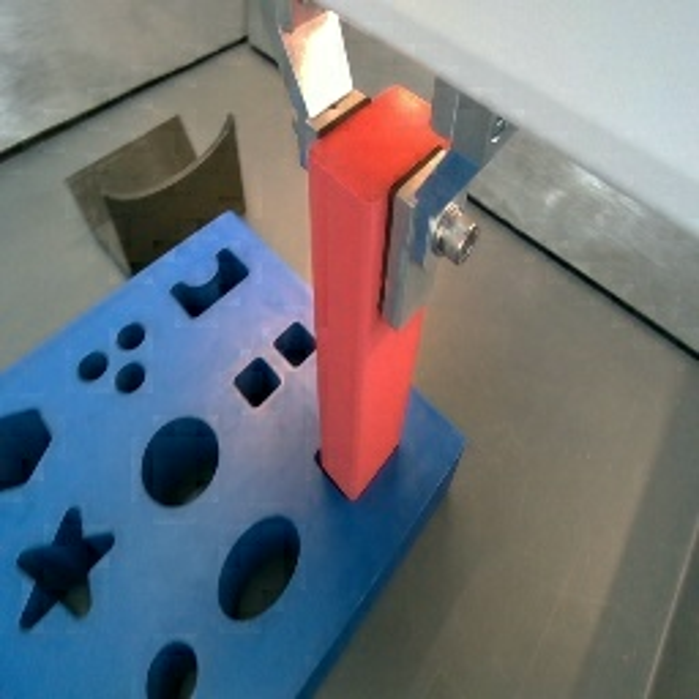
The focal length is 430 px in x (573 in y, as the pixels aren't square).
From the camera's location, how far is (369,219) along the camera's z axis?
11.5cm

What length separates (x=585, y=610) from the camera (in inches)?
9.99

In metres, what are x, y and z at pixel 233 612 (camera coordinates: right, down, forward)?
(-0.059, 0.108, 0.234)

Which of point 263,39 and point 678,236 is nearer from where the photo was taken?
point 678,236

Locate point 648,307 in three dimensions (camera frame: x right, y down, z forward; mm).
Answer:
(263, -29, 362)

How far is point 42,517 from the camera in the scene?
221 mm

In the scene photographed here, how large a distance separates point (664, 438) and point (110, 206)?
0.431m

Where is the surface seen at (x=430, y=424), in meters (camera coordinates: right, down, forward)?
(0.053, 0.032, 0.254)

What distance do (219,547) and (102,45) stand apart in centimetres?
47.5

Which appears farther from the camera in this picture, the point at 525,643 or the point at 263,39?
the point at 263,39

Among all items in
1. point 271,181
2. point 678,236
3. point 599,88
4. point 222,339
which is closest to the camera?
point 599,88

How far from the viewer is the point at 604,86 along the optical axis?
2.44 inches

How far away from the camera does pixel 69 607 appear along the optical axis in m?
0.237

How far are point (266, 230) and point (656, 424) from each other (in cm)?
34.5

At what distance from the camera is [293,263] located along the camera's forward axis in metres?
0.387

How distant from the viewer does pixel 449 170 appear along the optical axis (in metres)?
0.109

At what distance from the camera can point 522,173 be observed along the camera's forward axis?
0.410 m

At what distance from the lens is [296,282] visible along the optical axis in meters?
0.307

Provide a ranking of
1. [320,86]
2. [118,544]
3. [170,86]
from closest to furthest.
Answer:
[320,86] → [118,544] → [170,86]

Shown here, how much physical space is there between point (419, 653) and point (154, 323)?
0.226 m

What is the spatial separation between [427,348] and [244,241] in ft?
0.515

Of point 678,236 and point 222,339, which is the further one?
point 678,236

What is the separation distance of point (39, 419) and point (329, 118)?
0.237 meters
